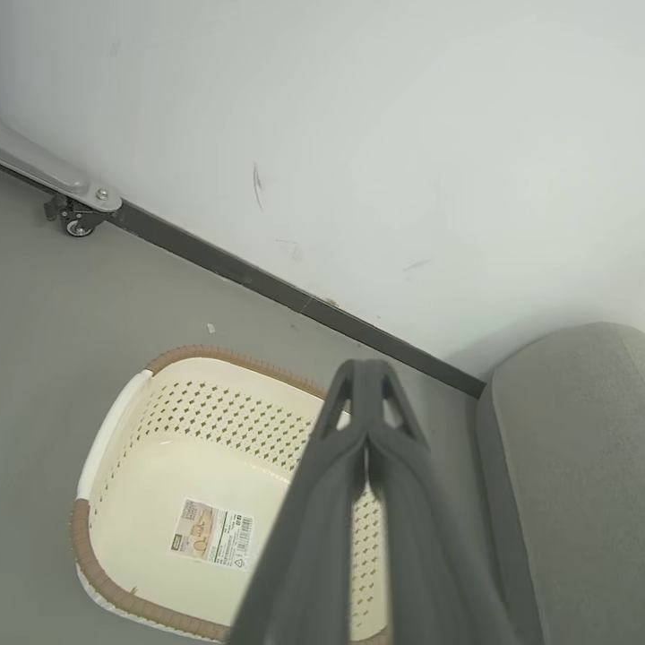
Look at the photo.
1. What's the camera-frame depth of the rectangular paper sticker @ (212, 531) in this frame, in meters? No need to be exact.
around 0.45 m
